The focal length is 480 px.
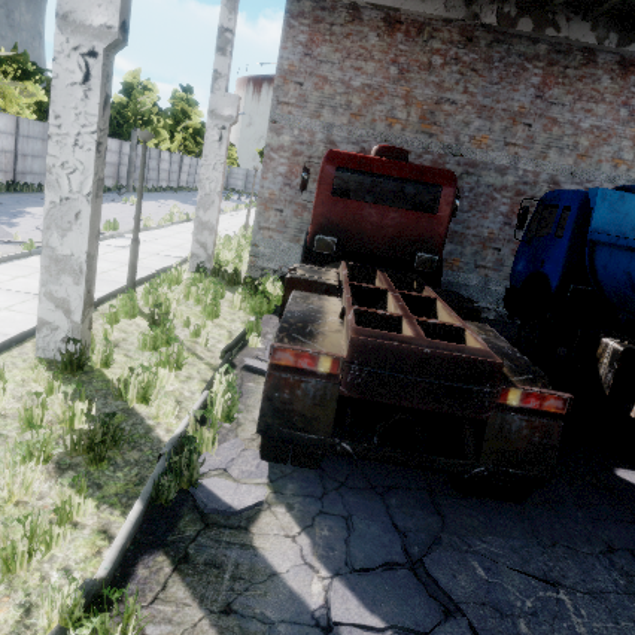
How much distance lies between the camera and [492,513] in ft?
16.4

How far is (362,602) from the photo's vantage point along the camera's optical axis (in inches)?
143

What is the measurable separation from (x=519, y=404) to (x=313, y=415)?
1.89 meters

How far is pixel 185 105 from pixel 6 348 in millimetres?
54707

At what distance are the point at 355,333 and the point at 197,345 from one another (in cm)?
437

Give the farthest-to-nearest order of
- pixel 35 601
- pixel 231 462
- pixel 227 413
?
pixel 227 413 > pixel 231 462 > pixel 35 601

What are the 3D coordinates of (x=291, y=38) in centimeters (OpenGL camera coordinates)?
(-70, 757, -1236)

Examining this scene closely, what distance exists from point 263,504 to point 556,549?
2.79 m

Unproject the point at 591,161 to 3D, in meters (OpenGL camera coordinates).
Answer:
(7.65, 4.38, -12.93)

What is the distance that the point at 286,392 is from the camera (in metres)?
4.46

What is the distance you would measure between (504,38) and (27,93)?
31.2 meters

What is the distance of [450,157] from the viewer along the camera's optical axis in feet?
42.8

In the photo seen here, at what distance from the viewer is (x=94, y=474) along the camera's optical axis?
452 cm

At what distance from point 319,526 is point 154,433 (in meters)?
2.13

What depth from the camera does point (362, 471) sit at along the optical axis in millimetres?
5308

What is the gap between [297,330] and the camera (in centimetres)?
492

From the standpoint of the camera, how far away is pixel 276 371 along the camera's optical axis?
14.5 ft

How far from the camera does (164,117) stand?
55.1 meters

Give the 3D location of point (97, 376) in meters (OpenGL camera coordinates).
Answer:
(-2.88, -0.75, -6.37)

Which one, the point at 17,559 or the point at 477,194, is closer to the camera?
the point at 17,559

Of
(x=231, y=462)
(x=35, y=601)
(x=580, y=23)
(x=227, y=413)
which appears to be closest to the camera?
(x=35, y=601)

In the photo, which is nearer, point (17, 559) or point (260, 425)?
point (17, 559)

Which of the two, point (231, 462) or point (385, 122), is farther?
point (385, 122)
